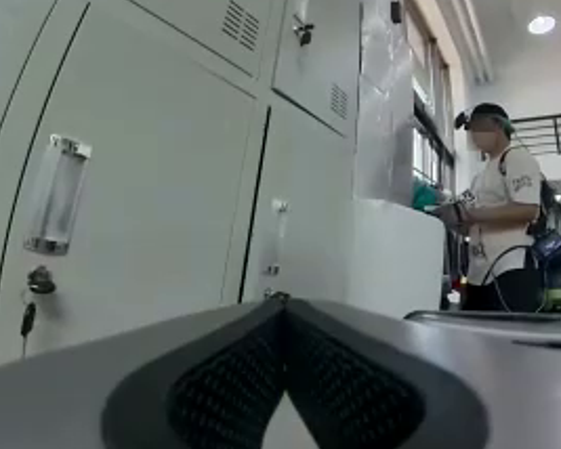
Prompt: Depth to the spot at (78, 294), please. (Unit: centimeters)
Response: 28.6cm.

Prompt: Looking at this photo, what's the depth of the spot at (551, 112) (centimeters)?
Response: 447.6cm.

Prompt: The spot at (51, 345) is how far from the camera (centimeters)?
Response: 26.8cm.

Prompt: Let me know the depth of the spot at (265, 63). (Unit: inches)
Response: 17.9in.

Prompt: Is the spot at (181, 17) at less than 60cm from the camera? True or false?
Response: True.

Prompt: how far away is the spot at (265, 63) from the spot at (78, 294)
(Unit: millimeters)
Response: 405mm.

